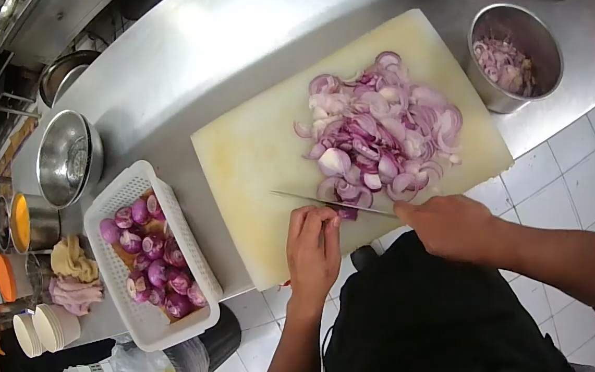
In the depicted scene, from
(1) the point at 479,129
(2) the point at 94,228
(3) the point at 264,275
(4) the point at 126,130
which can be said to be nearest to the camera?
(1) the point at 479,129

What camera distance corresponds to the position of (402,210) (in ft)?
1.32

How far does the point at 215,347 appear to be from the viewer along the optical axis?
1.27 meters

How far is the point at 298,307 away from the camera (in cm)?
41.8

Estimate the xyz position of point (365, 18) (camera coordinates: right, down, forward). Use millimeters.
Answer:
(124, -308, 526)

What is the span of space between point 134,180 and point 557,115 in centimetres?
79.3

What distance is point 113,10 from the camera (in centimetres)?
173.6

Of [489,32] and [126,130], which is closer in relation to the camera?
[489,32]

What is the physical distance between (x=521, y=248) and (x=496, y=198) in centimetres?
116.5

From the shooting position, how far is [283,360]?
393 millimetres

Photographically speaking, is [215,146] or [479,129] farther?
[215,146]

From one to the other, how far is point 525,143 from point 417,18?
0.28m

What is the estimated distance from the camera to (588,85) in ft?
1.30

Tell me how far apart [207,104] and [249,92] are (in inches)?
3.76

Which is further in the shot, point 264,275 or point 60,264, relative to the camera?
point 60,264

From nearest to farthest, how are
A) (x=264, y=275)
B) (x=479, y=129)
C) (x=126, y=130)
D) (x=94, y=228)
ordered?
(x=479, y=129)
(x=264, y=275)
(x=94, y=228)
(x=126, y=130)

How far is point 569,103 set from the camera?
0.41 meters

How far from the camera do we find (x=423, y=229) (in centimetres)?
38.0

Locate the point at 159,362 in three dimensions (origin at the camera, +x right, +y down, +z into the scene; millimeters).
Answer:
(-552, 699, 1047)

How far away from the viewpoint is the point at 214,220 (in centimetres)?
61.0

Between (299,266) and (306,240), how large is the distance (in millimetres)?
36

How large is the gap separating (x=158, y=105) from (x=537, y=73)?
754 millimetres

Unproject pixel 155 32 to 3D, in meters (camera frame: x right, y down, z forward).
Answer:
(-0.347, -0.362, 0.656)
